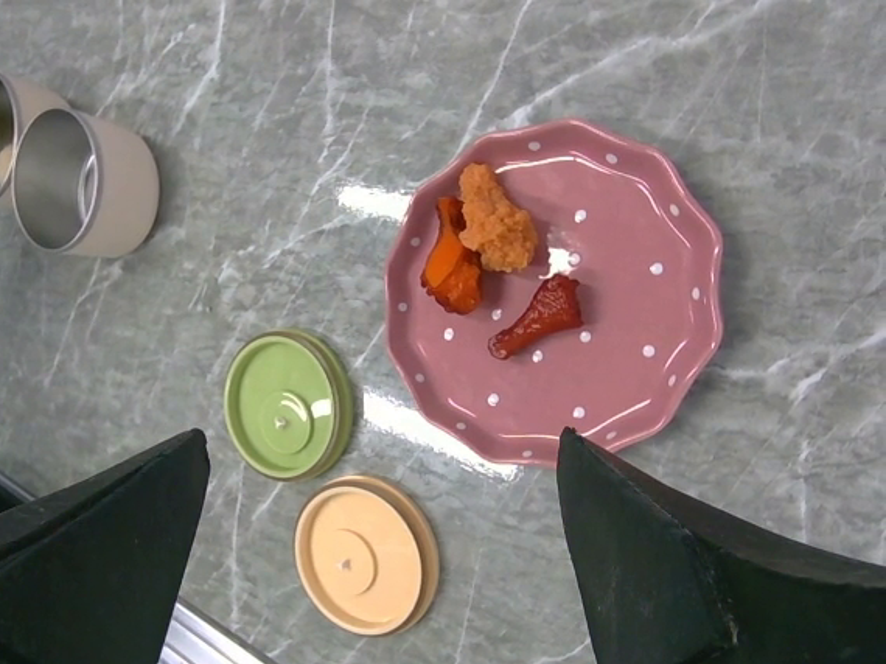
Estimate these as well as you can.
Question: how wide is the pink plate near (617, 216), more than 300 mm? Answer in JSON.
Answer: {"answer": false}

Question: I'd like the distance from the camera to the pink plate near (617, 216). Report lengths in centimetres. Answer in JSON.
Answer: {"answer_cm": 33.5}

